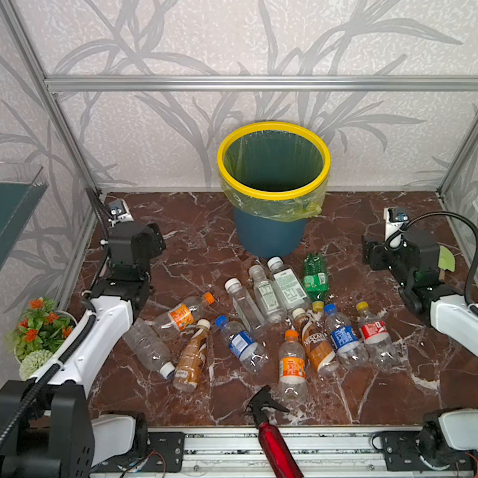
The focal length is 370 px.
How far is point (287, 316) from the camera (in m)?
0.936
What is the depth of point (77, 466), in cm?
42.2
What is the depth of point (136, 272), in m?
0.651
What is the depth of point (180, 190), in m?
1.265
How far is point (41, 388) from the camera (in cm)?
42.2
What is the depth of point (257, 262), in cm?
106.1
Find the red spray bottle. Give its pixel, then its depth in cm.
(274, 448), 72.9 cm
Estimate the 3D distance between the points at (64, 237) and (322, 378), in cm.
83.7
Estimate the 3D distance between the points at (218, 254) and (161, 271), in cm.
16.9
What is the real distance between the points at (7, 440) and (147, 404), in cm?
46.8
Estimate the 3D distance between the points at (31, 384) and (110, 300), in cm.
17.1
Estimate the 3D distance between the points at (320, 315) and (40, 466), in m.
0.683
